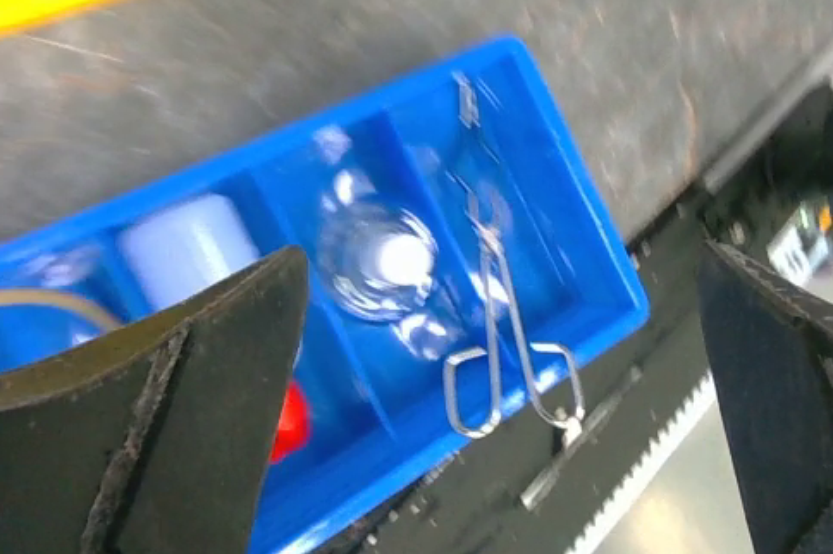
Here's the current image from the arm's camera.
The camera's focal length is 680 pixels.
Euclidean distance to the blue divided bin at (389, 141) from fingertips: 11.3 in.
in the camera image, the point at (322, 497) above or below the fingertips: Below.
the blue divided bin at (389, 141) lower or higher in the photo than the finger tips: Higher.
